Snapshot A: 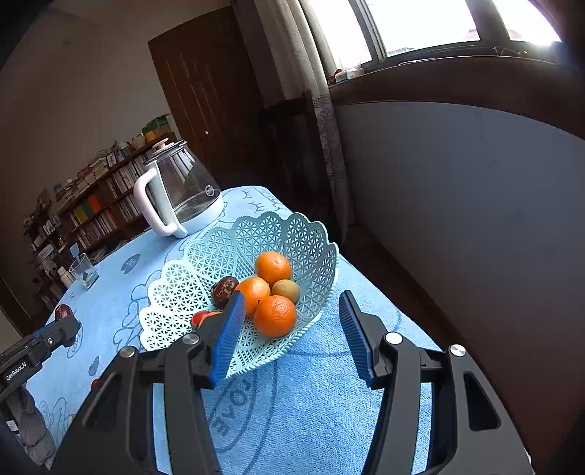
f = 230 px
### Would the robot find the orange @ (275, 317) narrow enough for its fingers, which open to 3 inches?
yes

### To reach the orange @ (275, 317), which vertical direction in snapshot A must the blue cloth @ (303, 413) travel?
up

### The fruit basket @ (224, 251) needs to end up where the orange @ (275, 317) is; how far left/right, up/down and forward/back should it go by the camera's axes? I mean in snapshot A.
right: 3.0 inches / down: 1.9 inches / back: 4.6 inches

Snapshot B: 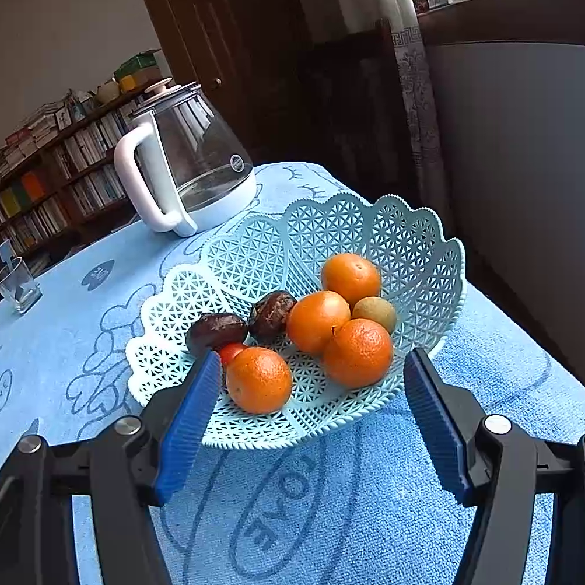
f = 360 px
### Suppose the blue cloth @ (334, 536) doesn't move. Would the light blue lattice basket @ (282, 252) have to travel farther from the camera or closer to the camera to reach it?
closer

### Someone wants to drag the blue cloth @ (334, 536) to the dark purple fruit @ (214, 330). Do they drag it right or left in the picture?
left

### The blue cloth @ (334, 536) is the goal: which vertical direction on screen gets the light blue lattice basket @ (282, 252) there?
down

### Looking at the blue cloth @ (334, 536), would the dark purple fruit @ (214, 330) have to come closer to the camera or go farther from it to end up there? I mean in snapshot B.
closer

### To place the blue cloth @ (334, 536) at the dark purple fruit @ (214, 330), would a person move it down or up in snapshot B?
up

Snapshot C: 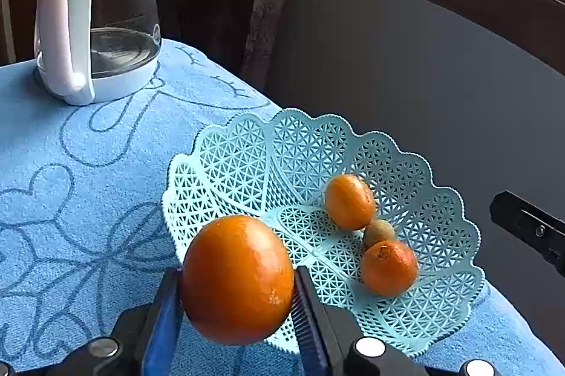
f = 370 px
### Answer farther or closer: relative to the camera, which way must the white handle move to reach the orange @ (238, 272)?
closer

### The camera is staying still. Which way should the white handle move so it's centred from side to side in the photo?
right

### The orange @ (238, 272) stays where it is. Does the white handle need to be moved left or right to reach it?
right

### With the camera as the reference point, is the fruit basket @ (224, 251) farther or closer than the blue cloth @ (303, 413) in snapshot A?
farther

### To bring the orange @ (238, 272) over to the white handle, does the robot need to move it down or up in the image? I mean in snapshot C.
up

